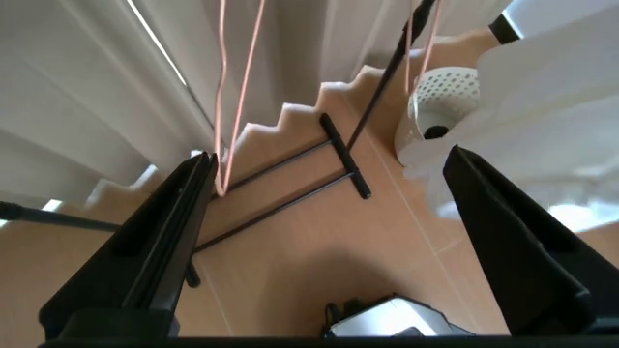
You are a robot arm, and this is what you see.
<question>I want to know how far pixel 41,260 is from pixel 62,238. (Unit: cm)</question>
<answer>11 cm</answer>
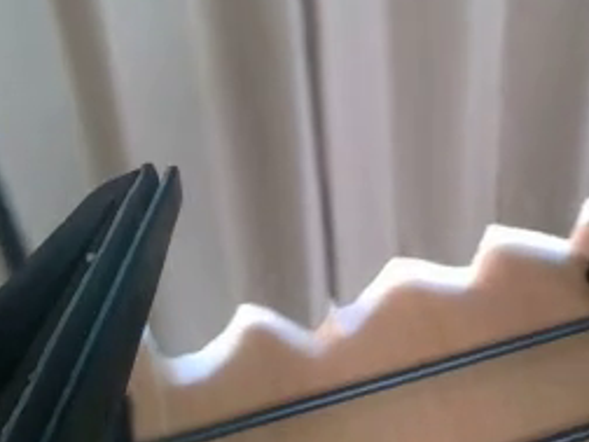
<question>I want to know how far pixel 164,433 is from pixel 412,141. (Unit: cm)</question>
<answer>53 cm</answer>
